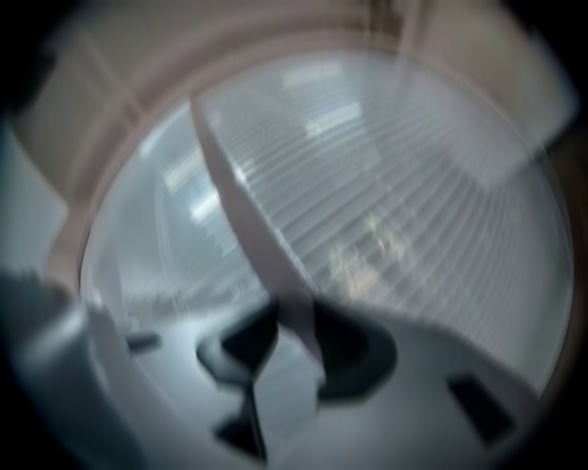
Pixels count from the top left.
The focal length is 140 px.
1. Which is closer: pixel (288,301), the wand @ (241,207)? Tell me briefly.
Pixel (288,301), by the look of it.
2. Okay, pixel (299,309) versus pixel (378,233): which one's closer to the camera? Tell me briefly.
I'd say pixel (299,309).
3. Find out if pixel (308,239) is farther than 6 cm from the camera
yes
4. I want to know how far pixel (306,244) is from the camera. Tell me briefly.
Maybe 13.9 cm.
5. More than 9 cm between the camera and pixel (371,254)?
yes
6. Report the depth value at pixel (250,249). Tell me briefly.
Looks like 12.7 cm.
